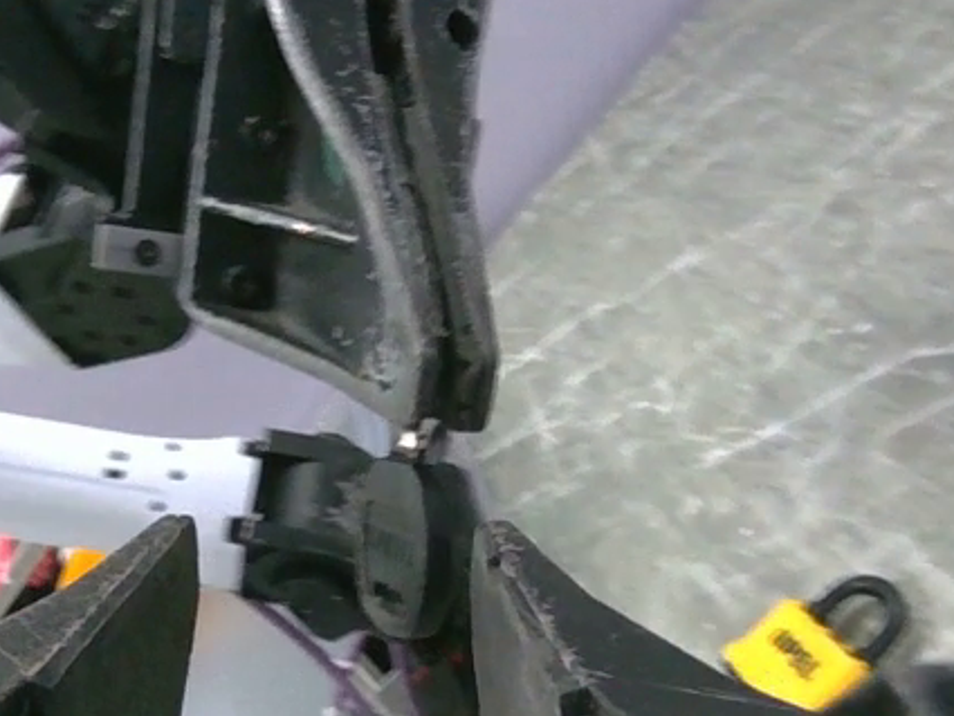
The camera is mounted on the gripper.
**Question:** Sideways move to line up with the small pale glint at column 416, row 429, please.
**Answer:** right: 1.2 cm

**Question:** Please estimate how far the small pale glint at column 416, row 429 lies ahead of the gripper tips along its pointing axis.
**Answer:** 1.3 cm

